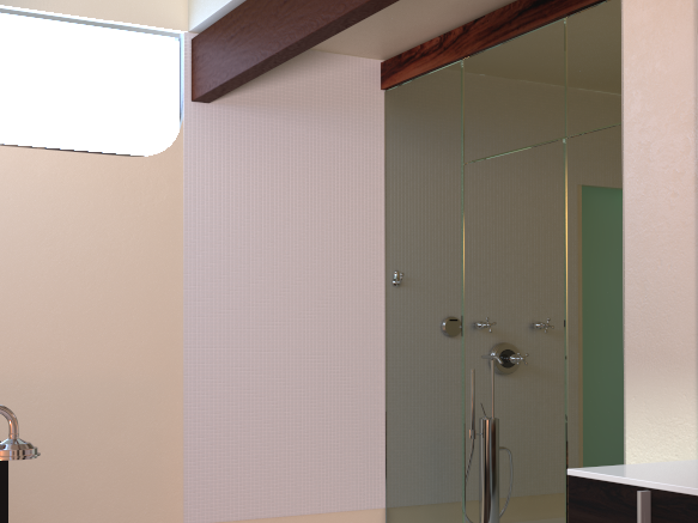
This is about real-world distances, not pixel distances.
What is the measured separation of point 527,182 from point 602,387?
0.93 metres

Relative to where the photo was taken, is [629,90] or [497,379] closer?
[629,90]

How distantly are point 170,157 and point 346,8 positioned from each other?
1.47 meters

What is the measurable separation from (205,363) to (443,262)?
1.19 metres

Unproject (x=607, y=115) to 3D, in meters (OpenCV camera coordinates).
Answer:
(0.96, -0.54, 4.01)

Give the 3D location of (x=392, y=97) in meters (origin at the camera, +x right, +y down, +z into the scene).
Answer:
(0.21, -0.81, 5.37)

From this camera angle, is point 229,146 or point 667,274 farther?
point 229,146

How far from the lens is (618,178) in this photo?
3.94 m

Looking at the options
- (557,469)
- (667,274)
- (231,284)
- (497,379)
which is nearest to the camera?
(667,274)

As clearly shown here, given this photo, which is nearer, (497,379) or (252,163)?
(497,379)

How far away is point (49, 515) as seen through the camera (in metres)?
4.45

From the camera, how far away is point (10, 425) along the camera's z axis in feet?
4.74

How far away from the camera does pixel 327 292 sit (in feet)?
17.0

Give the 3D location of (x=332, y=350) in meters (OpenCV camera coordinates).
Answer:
(-0.08, 0.43, 5.16)

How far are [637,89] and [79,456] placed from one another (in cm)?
304

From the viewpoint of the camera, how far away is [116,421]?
15.1 feet

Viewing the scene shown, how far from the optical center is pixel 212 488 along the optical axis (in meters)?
4.81

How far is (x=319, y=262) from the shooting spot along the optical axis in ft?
16.9

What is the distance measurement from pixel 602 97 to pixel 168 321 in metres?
2.10

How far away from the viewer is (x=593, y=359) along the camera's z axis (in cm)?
400

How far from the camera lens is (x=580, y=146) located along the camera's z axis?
13.6 feet

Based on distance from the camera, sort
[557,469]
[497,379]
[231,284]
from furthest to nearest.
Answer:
[231,284], [497,379], [557,469]

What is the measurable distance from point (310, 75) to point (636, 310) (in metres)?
3.15
